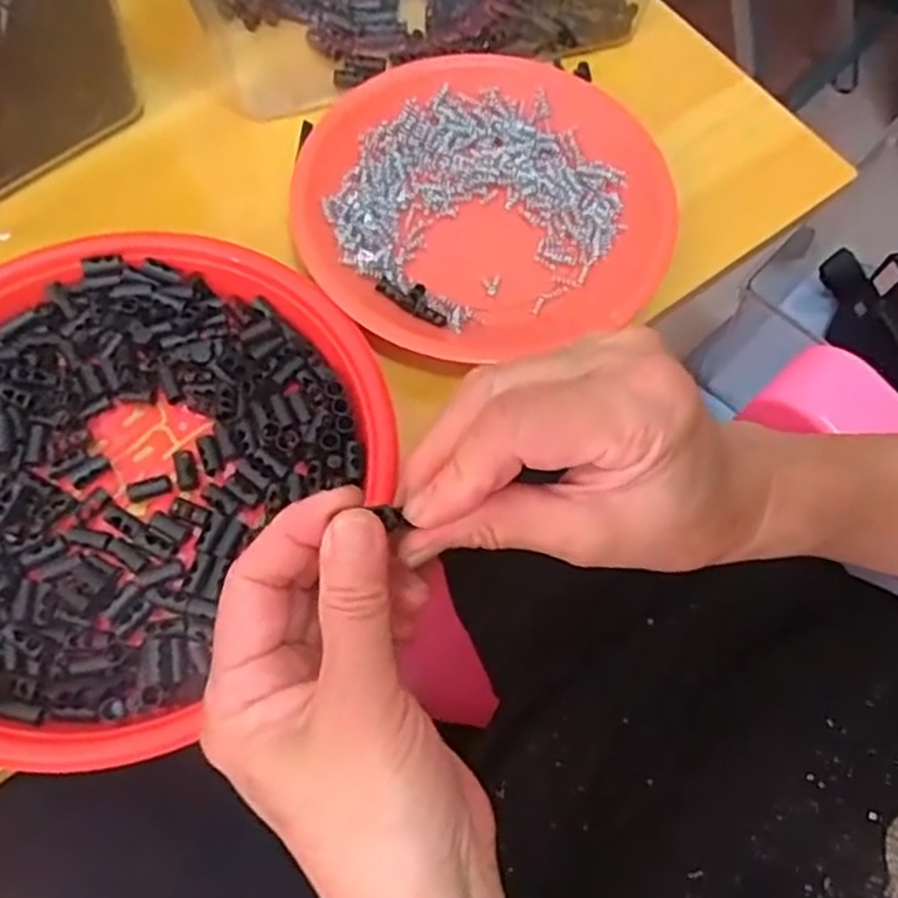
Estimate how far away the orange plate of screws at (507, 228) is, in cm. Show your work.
Endpoints: (289, 213), (679, 213)
Physical size ~ 21.5 cm
Size in the image = 679 - 289 = 390 px
Focal length ~ 780 px
Depth = focal length * physical size / size in the image = 780 * 21.5 / 390 = 43.0 cm
